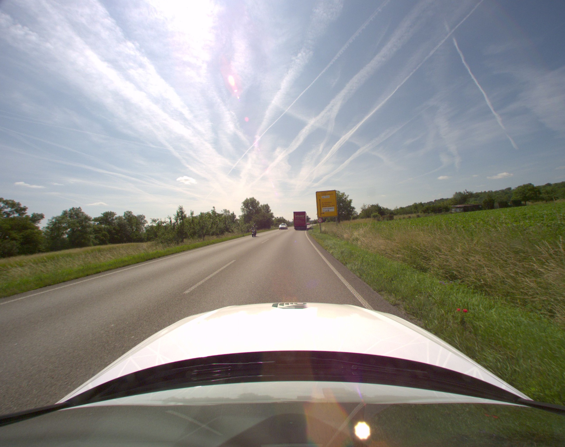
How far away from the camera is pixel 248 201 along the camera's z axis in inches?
2682

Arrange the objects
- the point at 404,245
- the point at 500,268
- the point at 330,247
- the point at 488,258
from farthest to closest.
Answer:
the point at 330,247 > the point at 404,245 > the point at 488,258 > the point at 500,268

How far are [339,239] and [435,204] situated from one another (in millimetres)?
59250

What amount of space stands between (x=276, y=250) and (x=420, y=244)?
707 cm

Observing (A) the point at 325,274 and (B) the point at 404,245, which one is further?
(B) the point at 404,245

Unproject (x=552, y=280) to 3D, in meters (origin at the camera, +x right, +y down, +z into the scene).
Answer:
(4.28, 0.93, 3.40)

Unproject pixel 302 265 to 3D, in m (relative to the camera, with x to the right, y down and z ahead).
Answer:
(0.57, 1.54, 7.65)

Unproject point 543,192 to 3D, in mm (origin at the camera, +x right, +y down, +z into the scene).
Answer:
(80363, -9055, 66178)

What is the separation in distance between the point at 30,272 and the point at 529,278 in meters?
7.74

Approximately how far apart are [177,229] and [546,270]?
25.6 meters

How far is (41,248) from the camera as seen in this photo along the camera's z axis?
295 centimetres

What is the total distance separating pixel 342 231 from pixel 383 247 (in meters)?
10.3

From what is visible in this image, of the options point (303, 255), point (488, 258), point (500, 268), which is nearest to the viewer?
point (500, 268)

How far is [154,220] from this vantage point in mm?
23604

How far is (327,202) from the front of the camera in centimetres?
2643

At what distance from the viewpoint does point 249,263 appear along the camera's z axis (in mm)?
8114

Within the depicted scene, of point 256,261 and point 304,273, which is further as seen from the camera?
point 256,261

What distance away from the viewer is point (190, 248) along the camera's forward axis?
1410 centimetres

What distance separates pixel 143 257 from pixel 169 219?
1639 centimetres

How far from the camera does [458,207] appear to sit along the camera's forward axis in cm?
5593

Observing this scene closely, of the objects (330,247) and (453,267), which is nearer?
(453,267)

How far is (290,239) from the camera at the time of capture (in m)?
20.1

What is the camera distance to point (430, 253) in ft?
19.8
